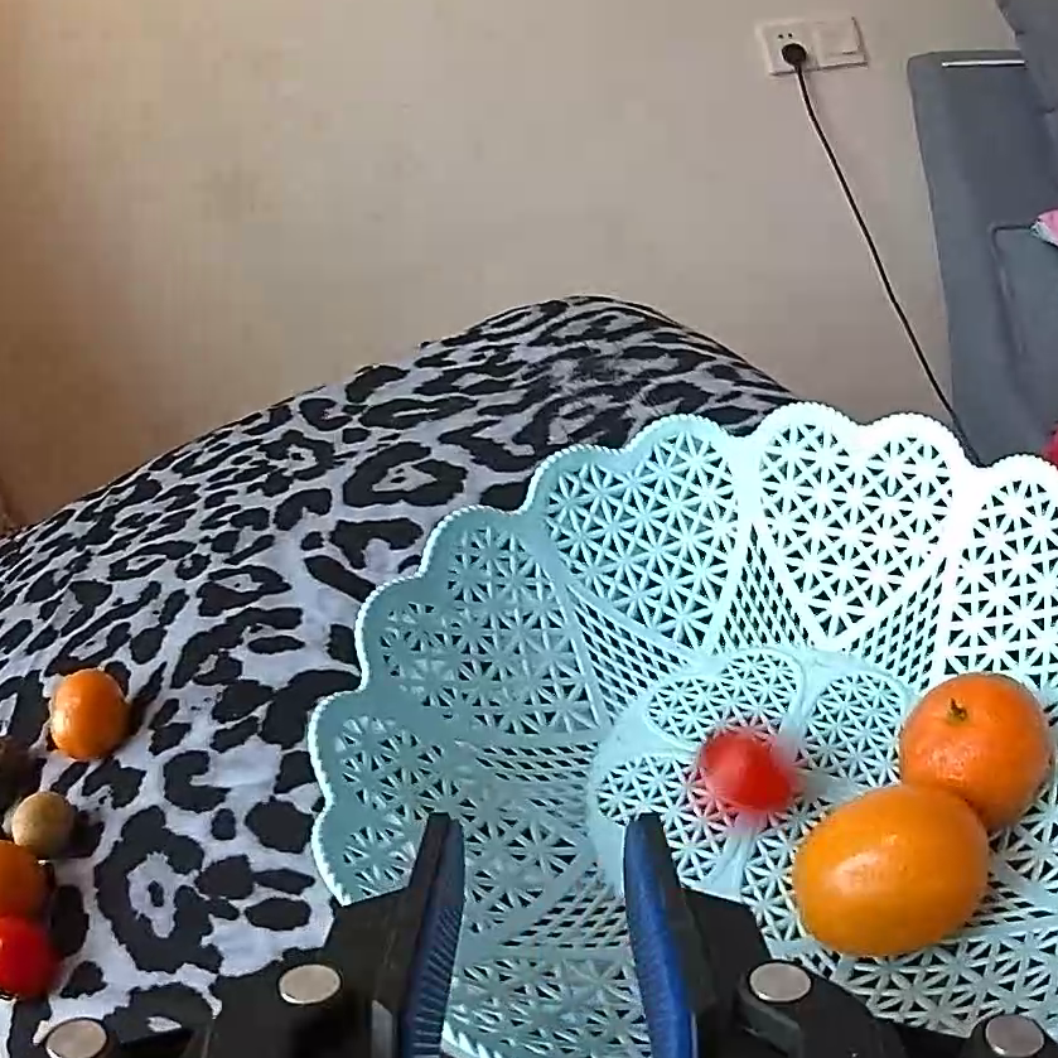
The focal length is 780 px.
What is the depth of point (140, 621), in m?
0.37
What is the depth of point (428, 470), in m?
0.39
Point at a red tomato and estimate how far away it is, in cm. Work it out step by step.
Position in the image: (744, 766)
Endpoints: (717, 802), (779, 740)
Apparent size = sqrt((779 - 717)^2 + (802 - 740)^2) = 88 px
Actual size ≈ 2.2 cm
Distance from the camera = focal length * actual size / apparent size = 780 * 2.2 / 88 = 19.5 cm
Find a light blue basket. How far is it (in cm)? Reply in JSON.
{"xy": [800, 573], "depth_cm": 24.3}
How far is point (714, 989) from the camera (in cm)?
7.7
